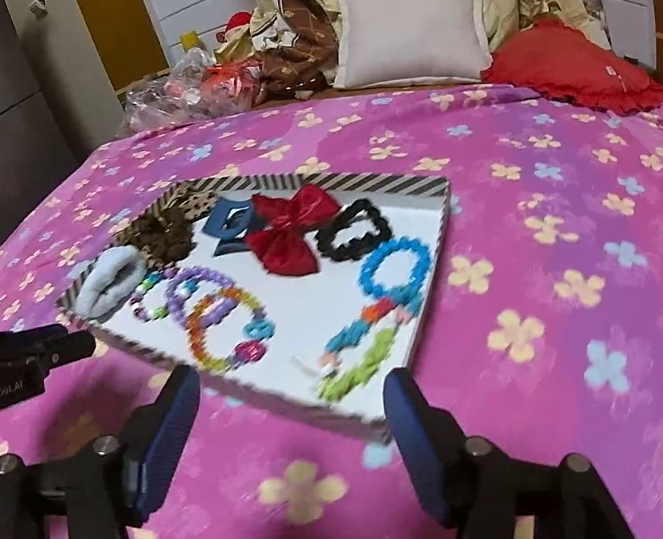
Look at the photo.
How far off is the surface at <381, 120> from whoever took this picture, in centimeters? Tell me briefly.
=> The distance from the camera to the surface at <381, 120> is 48.6 cm.
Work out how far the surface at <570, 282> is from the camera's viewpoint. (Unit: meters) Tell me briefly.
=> The distance from the camera to the surface at <570, 282> is 0.235 m.
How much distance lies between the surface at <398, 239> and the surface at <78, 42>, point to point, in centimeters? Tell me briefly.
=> Between the surface at <398, 239> and the surface at <78, 42>, the distance is 173.2 cm.
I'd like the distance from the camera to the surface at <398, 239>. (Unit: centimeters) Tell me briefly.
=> The z-distance from the camera to the surface at <398, 239> is 30.8 cm.
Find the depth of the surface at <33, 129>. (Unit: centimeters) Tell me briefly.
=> The z-distance from the camera to the surface at <33, 129> is 102.2 cm.
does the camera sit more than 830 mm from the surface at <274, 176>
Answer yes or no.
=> No
